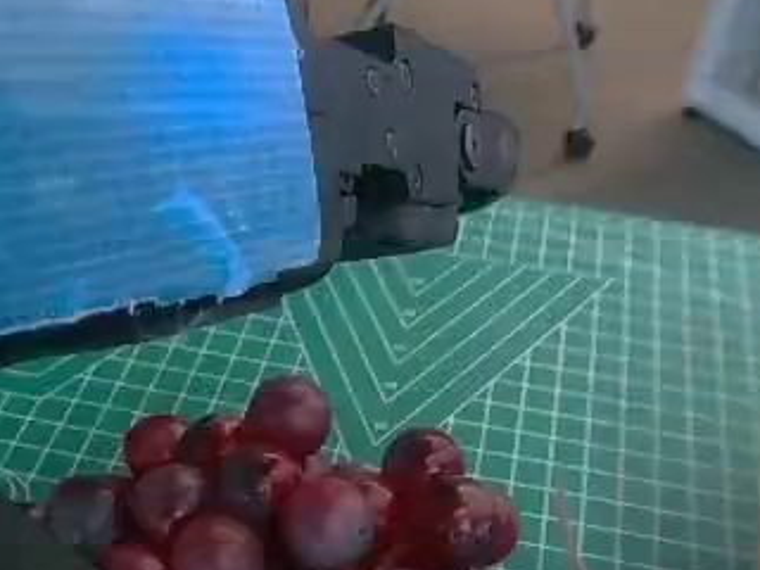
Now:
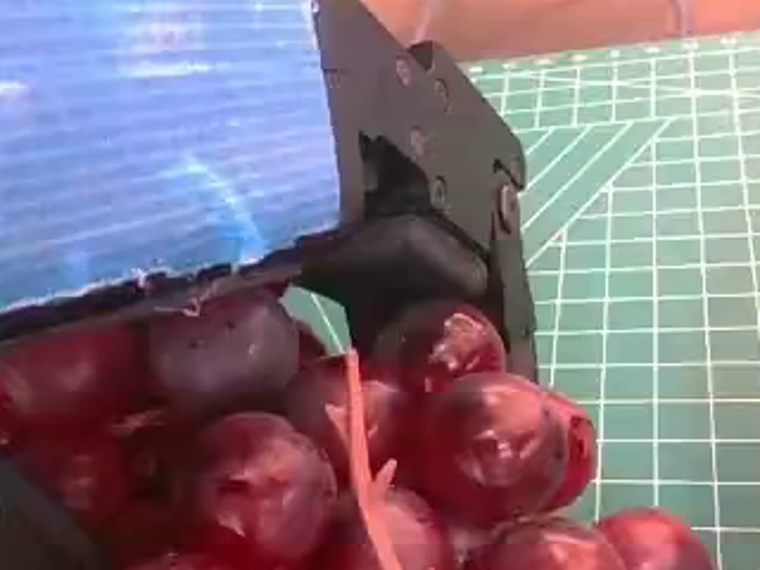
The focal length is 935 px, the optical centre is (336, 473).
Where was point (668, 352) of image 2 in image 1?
[595, 465]
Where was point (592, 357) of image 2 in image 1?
[543, 458]
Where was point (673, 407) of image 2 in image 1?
[595, 505]
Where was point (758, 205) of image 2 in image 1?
[664, 365]
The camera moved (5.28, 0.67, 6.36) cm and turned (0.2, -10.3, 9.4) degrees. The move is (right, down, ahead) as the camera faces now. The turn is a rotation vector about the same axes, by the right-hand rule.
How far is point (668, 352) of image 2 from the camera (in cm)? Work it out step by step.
Same point in image 1: (595, 465)
Lens distortion: small
Corrected for the turn = (595, 465) rotated by (-0.2, 10.3, -9.4) degrees = (782, 408)
Disparity in x = 782 - 668 = 114 px
Pixels from centre = 782 - 336 = 446 px
Depth = (focal length × move right - pixels from centre × move ahead) / disparity = (935 × 5.28 - 446 × 6.36) / 114 = (4936.8 - 2836.56) / 114 = 2100.24 / 114 = 18.4 cm
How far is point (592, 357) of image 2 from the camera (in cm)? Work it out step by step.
Same point in image 1: (543, 458)
Lens distortion: small
Corrected for the turn = (543, 458) rotated by (-0.2, 10.3, -9.4) degrees = (722, 411)
Disparity in x = 722 - 592 = 130 px
Pixels from centre = 722 - 336 = 386 px
Depth = (focal length × move right - pixels from centre × move ahead) / disparity = (935 × 5.28 - 386 × 6.36) / 130 = (4936.8 - 2454.96) / 130 = 2481.84 / 130 = 19.1 cm
